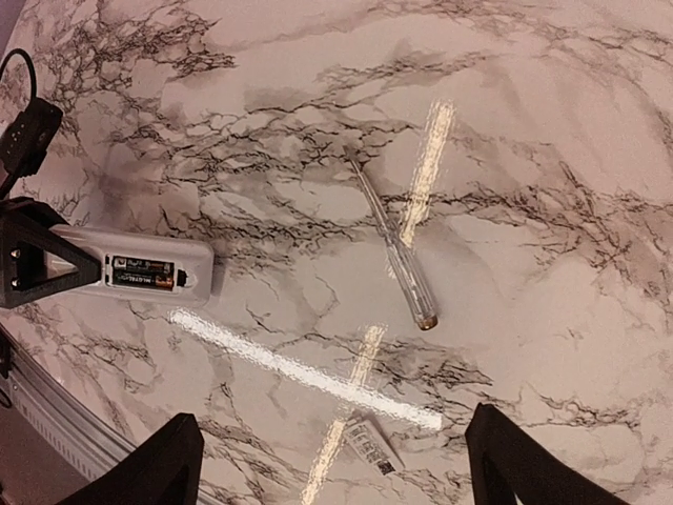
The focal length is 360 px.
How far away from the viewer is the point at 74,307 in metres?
0.323

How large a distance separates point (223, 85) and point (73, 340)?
31.3 cm

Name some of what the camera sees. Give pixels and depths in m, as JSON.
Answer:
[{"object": "thin grey rod", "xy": [393, 242], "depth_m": 0.235}]

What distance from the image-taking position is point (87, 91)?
31.3cm

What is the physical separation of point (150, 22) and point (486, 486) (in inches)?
16.74

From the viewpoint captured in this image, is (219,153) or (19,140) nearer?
(19,140)

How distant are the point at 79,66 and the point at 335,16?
1.022ft

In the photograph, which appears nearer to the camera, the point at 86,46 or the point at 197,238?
the point at 197,238

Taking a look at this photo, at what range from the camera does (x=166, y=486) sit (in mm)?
70

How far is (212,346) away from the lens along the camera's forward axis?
27.4 centimetres

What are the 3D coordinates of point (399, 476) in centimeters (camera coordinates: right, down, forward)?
(5.4, 17.3, 23.8)

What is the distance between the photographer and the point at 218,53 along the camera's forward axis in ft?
0.873

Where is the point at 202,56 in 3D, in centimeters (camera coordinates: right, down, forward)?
(-10.9, -16.7, 27.1)

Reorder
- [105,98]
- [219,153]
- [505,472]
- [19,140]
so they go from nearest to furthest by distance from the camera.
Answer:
1. [505,472]
2. [19,140]
3. [219,153]
4. [105,98]

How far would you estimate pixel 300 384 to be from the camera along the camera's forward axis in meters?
0.255

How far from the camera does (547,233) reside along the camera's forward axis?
0.680ft

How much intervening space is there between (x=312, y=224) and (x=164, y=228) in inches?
5.16

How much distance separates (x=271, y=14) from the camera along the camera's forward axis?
0.829ft
